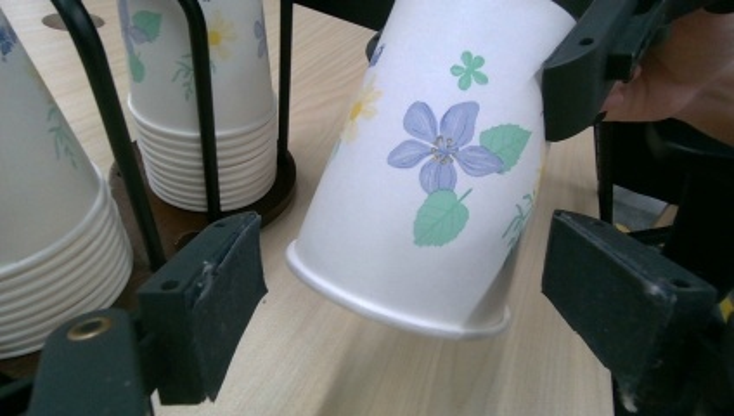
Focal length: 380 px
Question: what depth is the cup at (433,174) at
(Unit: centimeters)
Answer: 8.5 centimeters

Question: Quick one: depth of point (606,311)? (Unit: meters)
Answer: 0.073 meters

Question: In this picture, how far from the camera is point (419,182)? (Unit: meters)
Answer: 0.086 meters

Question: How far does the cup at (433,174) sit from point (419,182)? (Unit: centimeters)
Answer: 0.4 centimeters

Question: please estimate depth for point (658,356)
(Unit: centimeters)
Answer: 6.2 centimeters

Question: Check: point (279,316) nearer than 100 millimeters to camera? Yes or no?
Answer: No

